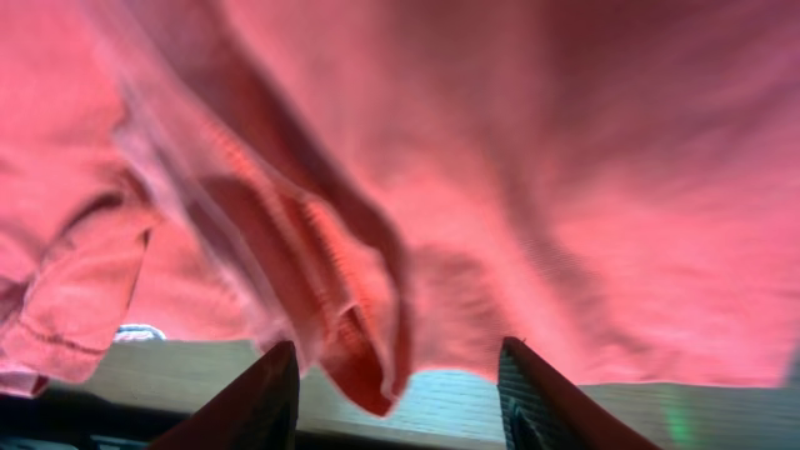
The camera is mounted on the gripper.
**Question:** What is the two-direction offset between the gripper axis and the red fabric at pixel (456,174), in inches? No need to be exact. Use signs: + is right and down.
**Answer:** [1, -1]

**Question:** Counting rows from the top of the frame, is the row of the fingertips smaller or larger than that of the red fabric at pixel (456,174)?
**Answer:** larger

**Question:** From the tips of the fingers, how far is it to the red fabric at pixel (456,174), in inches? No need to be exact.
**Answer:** 3

